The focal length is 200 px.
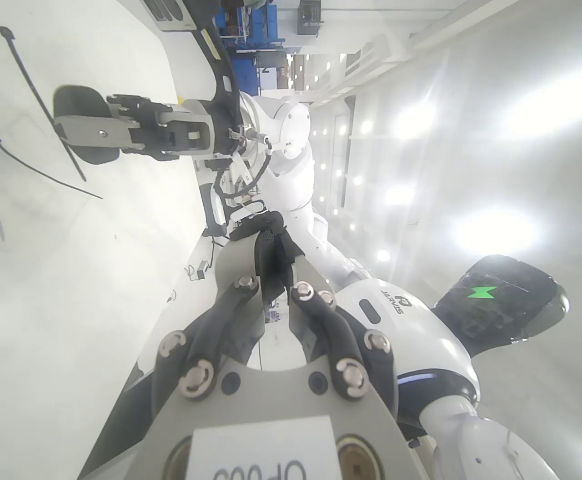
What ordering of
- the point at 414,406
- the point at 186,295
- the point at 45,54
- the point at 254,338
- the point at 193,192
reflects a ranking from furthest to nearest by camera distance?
the point at 186,295, the point at 193,192, the point at 414,406, the point at 45,54, the point at 254,338

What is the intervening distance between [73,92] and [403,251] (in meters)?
5.425

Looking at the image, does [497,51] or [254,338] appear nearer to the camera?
[254,338]

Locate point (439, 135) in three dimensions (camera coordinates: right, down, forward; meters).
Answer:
(2.890, -1.865, 3.665)

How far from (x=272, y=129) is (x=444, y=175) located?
183.09 inches

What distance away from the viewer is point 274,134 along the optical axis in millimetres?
276

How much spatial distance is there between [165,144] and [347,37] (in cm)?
568.0

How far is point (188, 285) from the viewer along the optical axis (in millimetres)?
2407

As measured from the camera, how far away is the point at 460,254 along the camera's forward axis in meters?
3.633

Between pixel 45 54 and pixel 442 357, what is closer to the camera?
pixel 45 54

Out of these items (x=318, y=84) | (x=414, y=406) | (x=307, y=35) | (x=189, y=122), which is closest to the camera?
(x=189, y=122)

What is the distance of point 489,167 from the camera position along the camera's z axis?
10.257 feet

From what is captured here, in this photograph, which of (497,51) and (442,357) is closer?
(442,357)

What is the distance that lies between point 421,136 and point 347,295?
479.0cm

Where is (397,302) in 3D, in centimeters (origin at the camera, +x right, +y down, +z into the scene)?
(26.2, 14.2, 45.3)

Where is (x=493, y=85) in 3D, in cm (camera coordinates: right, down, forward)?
(310.5, -222.5, 295.2)

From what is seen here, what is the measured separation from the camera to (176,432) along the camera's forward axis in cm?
4.9

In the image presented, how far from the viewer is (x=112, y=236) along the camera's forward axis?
1.127 feet

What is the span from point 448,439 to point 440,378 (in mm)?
82

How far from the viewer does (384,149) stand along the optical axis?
15.442 ft

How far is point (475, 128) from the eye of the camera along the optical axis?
3.210m

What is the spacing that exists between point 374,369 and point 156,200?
55.9 cm

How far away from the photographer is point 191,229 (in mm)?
704
